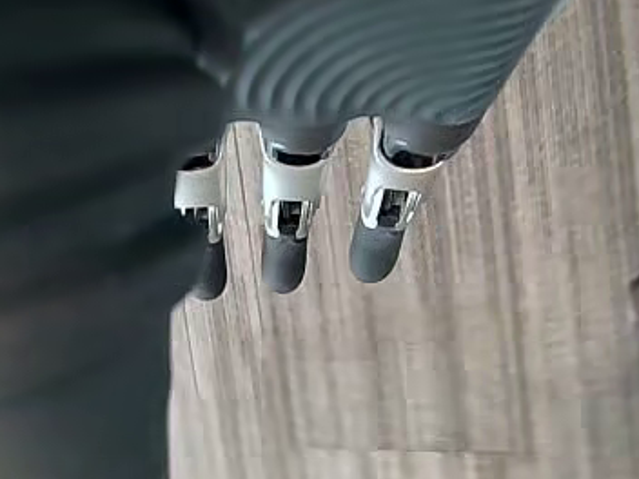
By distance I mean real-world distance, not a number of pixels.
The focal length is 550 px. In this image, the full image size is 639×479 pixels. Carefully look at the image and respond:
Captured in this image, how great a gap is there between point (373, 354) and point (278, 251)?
471mm

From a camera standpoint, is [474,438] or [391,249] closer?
[391,249]

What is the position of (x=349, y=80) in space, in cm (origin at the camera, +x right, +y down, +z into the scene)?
(0.4, -2.5, 9.6)

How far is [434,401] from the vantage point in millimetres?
597

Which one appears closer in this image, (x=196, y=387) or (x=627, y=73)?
(x=627, y=73)

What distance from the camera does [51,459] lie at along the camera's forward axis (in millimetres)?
54

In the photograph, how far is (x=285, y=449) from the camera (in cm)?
69.2

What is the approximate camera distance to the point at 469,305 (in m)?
0.580

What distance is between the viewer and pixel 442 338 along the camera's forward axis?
594mm

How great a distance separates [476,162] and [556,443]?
11.16 inches

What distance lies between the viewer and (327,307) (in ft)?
2.178

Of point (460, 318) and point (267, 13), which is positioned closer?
point (267, 13)

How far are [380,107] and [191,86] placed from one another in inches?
1.94

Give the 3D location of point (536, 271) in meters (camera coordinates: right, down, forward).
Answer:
(0.203, 0.033, 0.550)

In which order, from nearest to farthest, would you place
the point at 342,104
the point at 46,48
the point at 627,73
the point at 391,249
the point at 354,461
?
the point at 46,48 → the point at 342,104 → the point at 391,249 → the point at 627,73 → the point at 354,461

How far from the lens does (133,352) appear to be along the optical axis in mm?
62

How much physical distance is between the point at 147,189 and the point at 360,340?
59.8cm

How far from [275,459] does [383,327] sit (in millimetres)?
245

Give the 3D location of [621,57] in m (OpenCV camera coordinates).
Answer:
(0.246, -0.145, 0.519)

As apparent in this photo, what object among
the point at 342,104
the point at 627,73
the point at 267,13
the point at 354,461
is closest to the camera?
the point at 267,13

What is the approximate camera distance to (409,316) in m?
0.613

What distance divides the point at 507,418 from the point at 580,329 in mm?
112

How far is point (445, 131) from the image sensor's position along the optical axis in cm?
13.1
